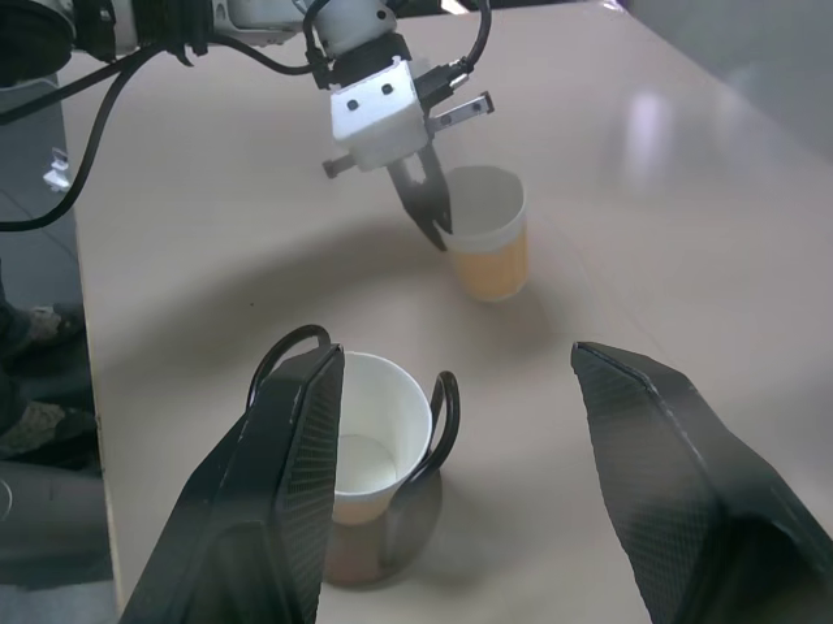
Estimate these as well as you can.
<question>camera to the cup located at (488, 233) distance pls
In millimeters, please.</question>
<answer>Close to 336 millimeters.</answer>
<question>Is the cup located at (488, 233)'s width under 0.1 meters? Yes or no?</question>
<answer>yes</answer>
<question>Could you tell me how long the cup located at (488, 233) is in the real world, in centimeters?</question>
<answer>10.3 centimeters, roughly.</answer>
